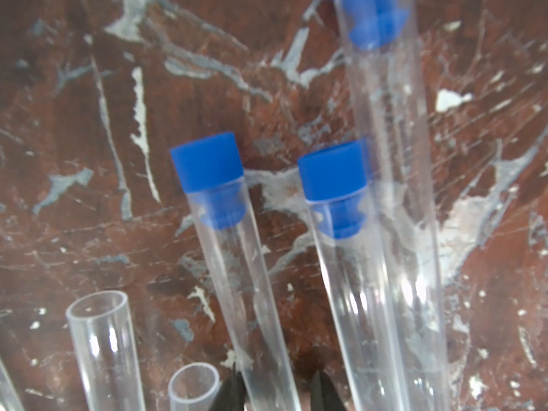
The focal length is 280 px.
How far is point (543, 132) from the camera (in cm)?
7.2
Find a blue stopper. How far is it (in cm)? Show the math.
Location: (331, 168)
Edge pixels: (307, 200), (365, 185)
Size in the image = sqrt((365 - 307)^2 + (200 - 185)^2) = 60 px
Real size ≈ 1.4 cm
Depth = focal length * real size / size in the image = 280 * 1.4 / 60 = 6.5 cm
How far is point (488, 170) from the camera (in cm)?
7.5
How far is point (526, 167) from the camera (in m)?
0.075
